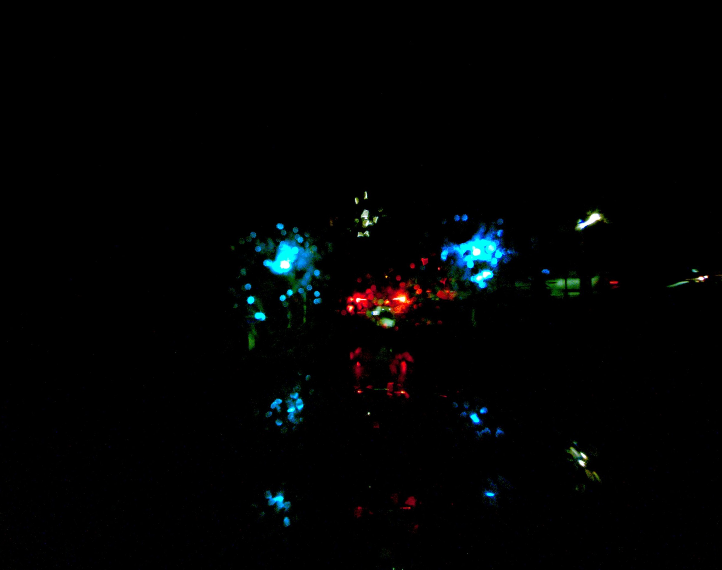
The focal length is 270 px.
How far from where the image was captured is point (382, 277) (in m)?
30.7

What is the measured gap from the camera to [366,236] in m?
30.7

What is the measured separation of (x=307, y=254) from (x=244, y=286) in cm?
781

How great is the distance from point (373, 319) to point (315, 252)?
79.0ft

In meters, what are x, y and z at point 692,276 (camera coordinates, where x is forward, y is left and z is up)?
(31.64, -38.19, 0.85)

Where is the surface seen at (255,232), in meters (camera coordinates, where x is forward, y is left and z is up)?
(22.00, 8.97, 4.07)

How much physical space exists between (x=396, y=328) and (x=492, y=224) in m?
4.39

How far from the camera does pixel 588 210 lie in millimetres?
15148

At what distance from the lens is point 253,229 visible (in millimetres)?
21730

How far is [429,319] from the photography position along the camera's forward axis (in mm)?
12387

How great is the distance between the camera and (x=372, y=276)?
30.8 meters

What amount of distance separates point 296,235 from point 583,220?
85.9 feet

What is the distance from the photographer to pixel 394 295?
331 inches

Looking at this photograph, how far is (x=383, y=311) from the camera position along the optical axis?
8.36 m

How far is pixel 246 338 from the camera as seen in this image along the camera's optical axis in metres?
7.54

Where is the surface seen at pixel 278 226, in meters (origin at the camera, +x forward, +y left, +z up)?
(18.88, 6.15, 3.89)
